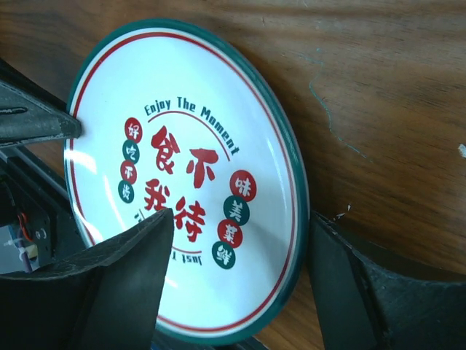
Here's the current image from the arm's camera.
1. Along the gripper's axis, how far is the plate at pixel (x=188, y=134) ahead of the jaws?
46 mm
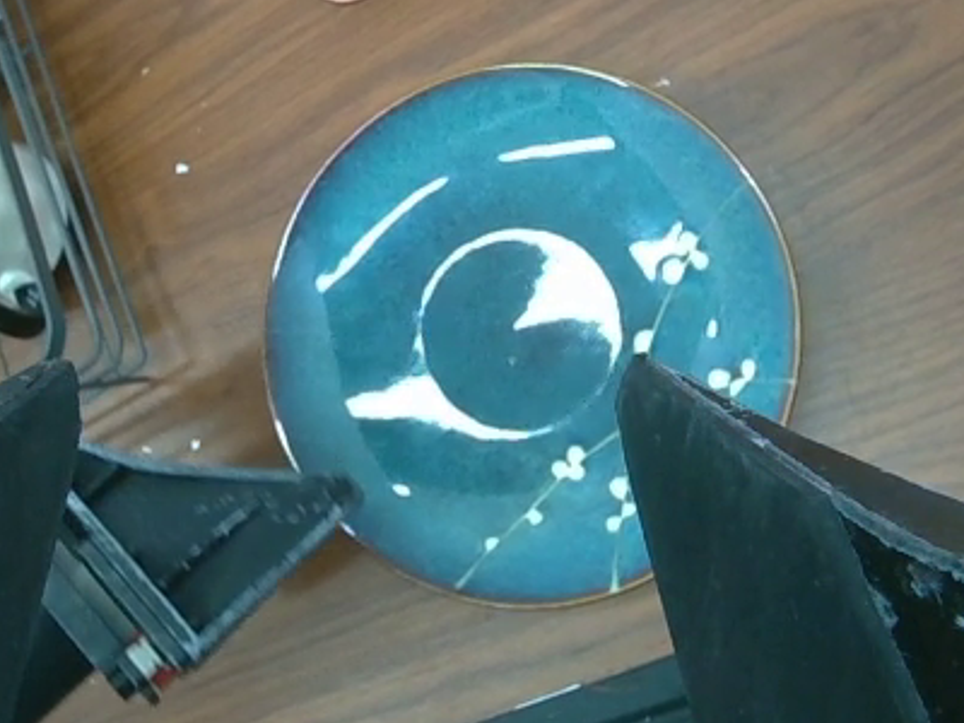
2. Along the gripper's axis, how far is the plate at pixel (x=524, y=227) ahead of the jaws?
186 mm
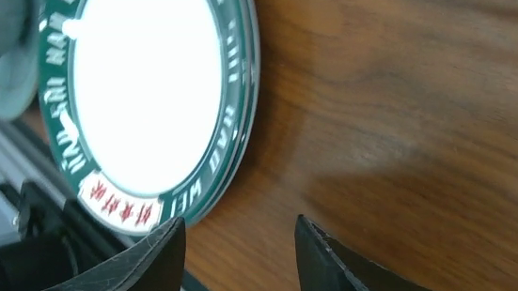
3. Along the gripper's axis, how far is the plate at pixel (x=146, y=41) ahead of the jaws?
130 mm
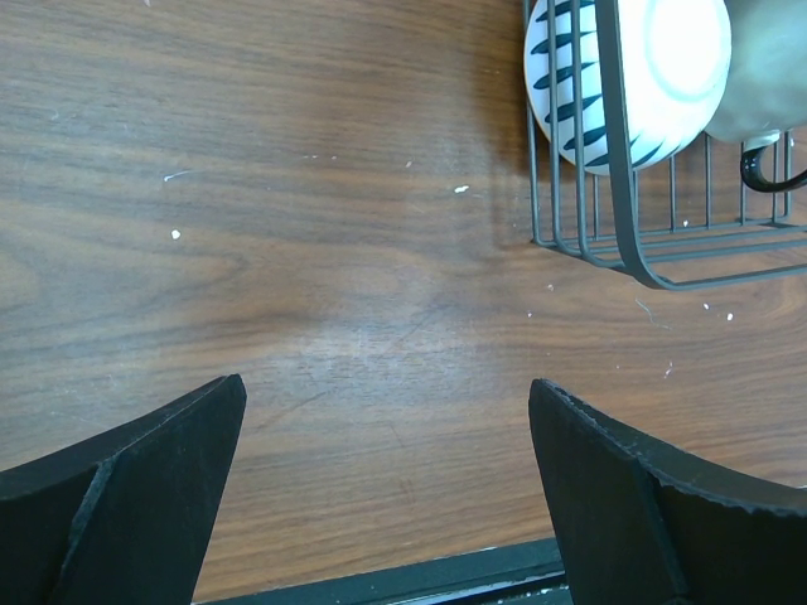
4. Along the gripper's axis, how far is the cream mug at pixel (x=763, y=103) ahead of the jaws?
170 mm
